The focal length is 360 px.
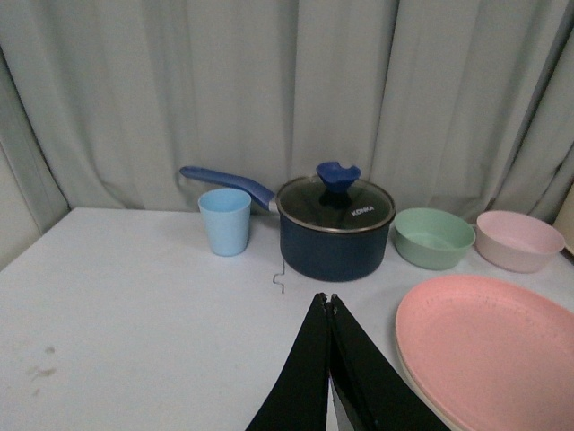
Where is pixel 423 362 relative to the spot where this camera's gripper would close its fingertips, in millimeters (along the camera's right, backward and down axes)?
(139, -282, 131)

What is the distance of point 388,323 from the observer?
442 millimetres

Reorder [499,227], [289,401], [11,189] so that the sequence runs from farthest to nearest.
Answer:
[499,227] → [11,189] → [289,401]

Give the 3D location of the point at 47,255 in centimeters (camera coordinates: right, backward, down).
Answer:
(-37.0, -55.0, 5.4)

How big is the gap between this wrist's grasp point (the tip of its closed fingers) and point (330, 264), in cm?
39.1

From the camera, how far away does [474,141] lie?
56.4 centimetres

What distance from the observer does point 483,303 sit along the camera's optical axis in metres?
0.459

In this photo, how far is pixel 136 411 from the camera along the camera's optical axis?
342 mm

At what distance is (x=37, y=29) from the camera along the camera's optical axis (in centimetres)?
47.0

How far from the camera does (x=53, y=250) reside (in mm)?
561

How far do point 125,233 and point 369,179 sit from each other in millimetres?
422

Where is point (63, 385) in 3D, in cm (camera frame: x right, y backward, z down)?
(-23.0, -36.5, 16.9)

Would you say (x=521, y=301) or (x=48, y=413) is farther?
(x=521, y=301)

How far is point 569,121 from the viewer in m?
0.516

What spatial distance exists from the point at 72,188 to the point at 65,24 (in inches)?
10.69

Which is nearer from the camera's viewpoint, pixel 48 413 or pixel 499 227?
pixel 48 413

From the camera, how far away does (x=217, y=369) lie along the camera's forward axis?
381mm

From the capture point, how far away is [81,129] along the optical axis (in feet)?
1.839

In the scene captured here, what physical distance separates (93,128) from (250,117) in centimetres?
25.5

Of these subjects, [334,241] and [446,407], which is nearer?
[446,407]

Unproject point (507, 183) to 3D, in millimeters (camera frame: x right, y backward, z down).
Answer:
(371, -599, -63)

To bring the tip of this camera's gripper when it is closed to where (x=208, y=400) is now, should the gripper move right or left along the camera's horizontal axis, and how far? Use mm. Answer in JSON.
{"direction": "left", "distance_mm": 86}

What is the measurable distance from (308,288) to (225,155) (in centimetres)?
24.8

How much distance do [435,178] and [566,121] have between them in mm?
192

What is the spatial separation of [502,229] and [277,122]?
42.5cm

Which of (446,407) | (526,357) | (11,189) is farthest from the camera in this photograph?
(11,189)

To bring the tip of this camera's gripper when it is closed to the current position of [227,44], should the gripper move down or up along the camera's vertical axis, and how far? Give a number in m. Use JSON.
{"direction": "up", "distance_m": 0.258}
